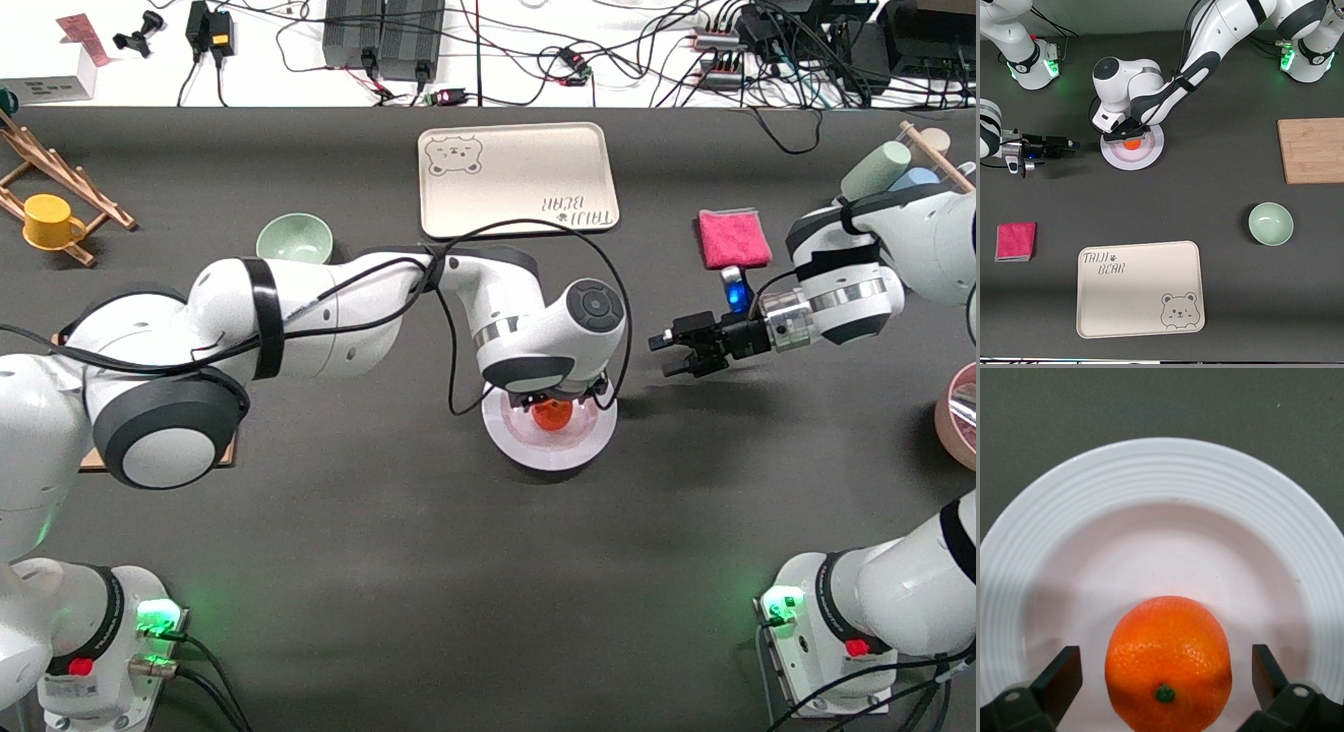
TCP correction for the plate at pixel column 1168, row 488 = right by 0.1 centimeters, up by 9.7 centimeters
